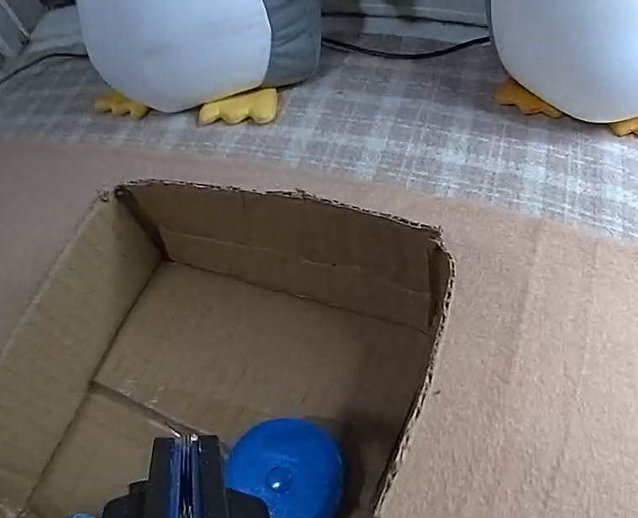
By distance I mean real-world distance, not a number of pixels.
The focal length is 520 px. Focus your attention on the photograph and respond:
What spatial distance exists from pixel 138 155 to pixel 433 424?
0.261 meters

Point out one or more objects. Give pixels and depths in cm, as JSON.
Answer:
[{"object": "cardboard box", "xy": [271, 324], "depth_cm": 24.2}]

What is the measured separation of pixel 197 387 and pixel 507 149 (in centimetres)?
21.8

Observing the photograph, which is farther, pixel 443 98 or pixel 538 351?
pixel 443 98

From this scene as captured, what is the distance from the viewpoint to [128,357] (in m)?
0.245

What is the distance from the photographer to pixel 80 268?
22.6 cm

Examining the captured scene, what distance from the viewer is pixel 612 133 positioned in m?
0.283

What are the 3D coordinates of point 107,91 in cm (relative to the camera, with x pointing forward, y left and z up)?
(40.9, 17.5, 15.0)

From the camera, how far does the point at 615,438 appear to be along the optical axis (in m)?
0.190

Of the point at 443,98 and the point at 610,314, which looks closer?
the point at 610,314

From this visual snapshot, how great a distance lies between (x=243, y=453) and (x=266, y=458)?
10mm

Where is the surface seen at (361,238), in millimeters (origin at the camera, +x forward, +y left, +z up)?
(205, -17, 8)

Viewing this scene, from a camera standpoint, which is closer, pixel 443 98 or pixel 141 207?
pixel 141 207

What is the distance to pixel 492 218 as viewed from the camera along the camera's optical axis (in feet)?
0.856

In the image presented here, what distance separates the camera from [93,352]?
24.2 centimetres

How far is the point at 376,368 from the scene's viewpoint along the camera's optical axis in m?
0.219

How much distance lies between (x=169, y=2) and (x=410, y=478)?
289 mm

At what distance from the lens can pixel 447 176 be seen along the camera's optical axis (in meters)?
0.284
